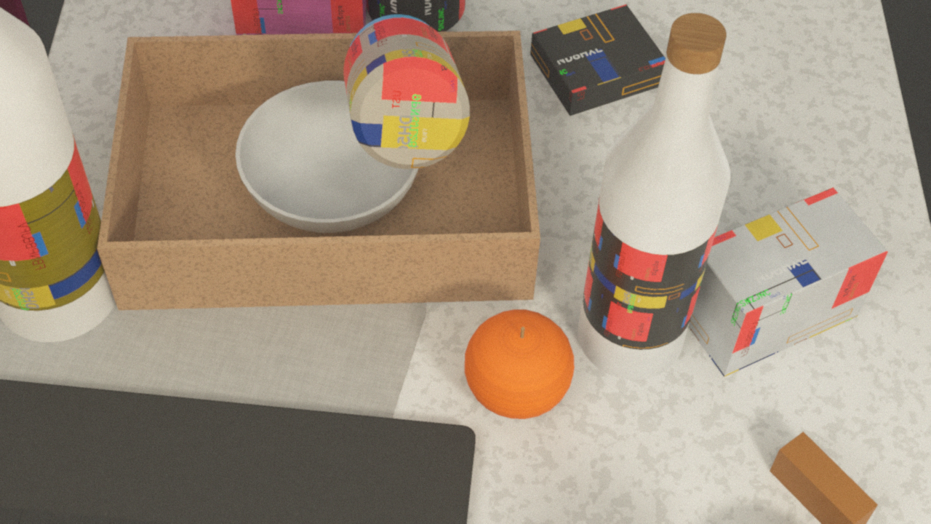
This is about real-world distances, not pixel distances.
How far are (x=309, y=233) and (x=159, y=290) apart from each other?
122 millimetres

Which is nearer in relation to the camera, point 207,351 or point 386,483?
point 386,483

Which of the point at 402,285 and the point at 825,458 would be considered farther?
the point at 402,285

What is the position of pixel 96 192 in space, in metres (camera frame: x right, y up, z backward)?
(-0.284, 0.053, -1.028)

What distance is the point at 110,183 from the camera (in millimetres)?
935

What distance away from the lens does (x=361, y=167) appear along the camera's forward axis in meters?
1.04

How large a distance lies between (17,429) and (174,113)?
0.982ft

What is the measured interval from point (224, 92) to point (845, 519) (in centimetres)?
56.9

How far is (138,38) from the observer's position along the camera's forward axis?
1.02 meters

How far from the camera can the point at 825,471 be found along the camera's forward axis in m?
0.87

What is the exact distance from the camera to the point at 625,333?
2.939 ft

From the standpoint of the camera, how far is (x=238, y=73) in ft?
3.44

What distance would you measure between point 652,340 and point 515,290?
0.12m

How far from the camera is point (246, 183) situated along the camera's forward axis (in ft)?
3.18

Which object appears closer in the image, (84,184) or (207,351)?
(84,184)

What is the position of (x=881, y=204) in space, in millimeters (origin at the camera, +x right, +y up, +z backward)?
(323, 44, -1038)

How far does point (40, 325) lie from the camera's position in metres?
0.93
